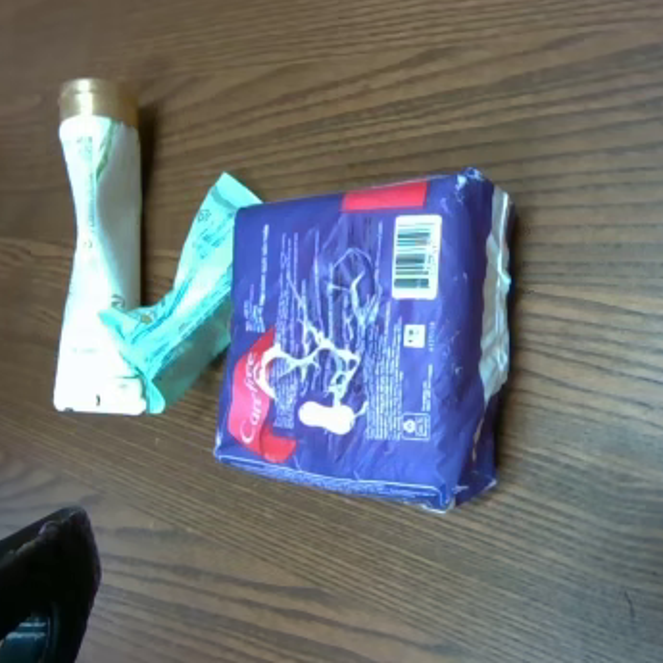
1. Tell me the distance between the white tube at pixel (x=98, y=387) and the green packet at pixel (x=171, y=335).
~0.062 m.
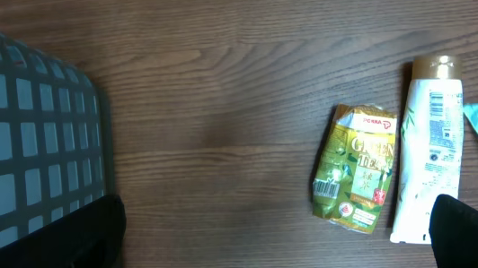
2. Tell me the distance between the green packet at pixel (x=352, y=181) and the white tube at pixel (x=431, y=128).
~0.100 m.
